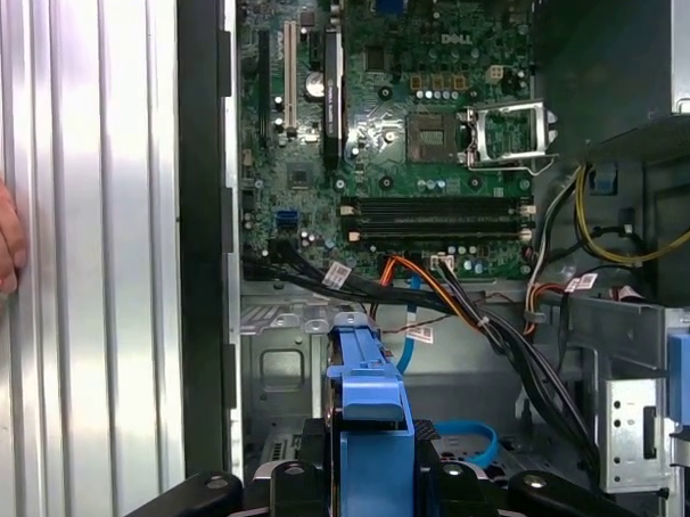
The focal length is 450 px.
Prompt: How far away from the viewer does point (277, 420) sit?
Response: 38.2cm

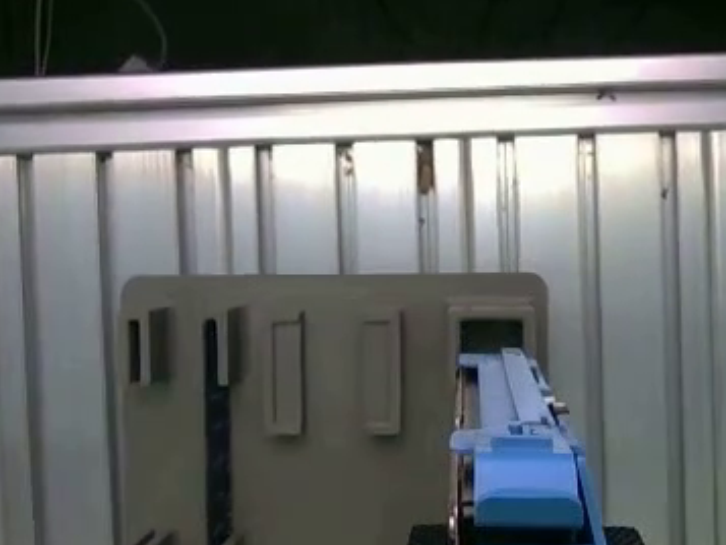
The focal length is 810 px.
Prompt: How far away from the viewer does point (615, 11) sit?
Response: 118.6cm

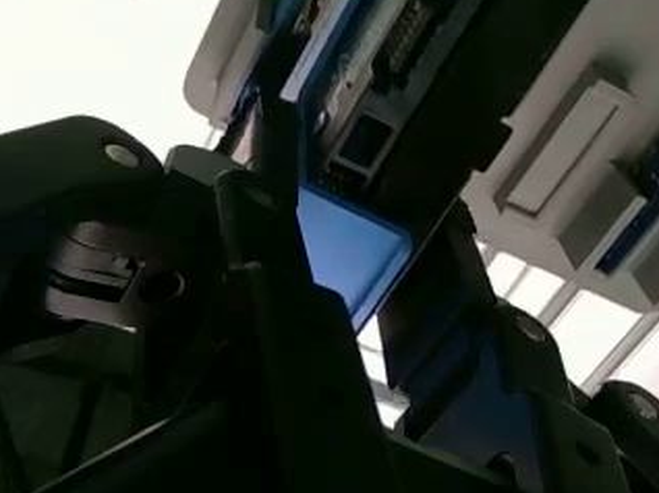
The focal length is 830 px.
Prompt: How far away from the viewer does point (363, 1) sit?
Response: 13.4cm

